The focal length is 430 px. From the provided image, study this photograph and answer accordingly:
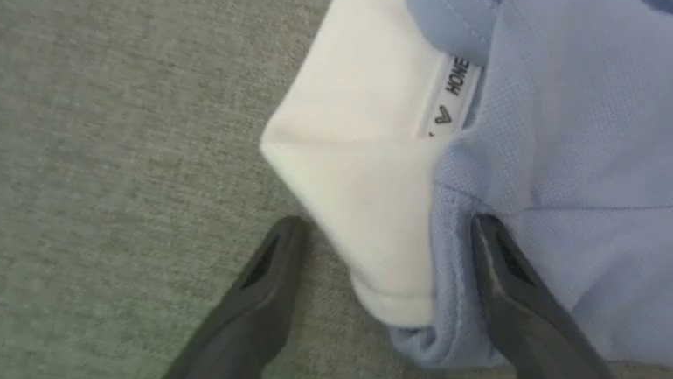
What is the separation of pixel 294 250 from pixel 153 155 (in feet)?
0.136

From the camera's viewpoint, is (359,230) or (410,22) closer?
(359,230)

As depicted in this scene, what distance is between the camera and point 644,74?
0.316ft

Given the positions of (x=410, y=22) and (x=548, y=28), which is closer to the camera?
(x=548, y=28)

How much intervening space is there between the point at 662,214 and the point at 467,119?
0.057m

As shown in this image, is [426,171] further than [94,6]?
No

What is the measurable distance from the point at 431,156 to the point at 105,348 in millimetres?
79

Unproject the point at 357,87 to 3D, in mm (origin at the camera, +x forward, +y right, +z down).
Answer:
(111, 5, -26)

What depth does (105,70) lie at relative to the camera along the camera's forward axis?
0.375 feet

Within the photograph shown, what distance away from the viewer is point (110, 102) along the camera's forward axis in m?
0.111

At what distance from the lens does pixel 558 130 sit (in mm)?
98

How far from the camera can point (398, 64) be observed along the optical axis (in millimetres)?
113

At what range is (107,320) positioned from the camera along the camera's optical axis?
0.314ft

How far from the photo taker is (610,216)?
10.1 cm

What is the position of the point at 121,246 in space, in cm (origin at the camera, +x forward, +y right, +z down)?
(10.0, -4.5, 1.2)

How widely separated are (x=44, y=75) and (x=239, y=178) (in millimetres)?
55

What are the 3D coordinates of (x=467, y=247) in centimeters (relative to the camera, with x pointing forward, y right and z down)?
(9.5, 3.0, 1.3)

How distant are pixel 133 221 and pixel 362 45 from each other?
69mm

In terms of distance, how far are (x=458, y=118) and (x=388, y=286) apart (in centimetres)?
4.6

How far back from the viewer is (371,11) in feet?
0.386

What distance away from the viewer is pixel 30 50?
0.378ft
